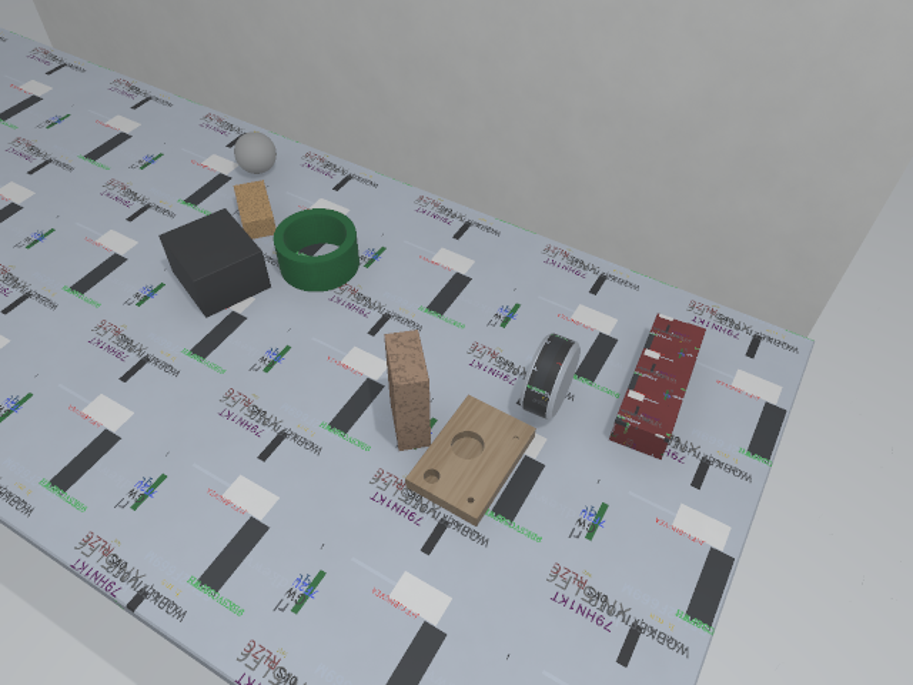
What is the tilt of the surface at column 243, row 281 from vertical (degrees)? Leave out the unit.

0

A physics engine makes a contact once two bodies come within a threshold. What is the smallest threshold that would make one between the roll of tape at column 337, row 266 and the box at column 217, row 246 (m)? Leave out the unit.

0.019

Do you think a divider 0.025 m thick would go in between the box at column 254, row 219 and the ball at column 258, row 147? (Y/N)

Y

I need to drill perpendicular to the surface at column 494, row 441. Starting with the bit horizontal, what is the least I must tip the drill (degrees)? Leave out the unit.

90

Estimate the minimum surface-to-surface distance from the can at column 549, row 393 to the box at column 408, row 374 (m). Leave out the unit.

0.094

